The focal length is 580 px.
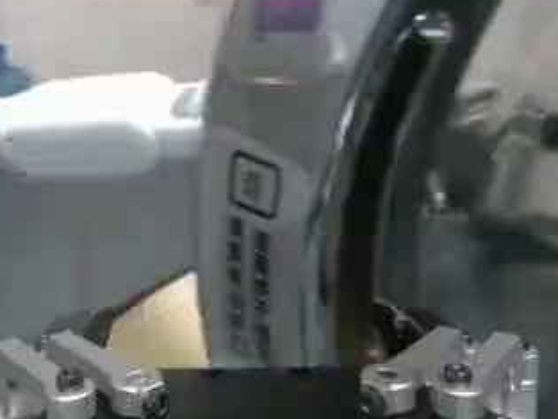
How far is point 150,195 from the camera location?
2156 mm

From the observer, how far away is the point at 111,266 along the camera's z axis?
1.508 meters

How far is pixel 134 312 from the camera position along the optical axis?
0.871 m

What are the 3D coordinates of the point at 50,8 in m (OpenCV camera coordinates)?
(-1.231, -1.085, 2.960)

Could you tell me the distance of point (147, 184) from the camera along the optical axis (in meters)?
2.291

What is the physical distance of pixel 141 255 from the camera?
1.600 metres

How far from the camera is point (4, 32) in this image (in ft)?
9.547

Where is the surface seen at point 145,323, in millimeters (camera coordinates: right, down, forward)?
(-208, 175, 893)

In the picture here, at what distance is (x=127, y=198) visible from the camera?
82.48 inches

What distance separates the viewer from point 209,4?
144.5 centimetres

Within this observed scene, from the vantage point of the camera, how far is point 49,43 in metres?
3.016
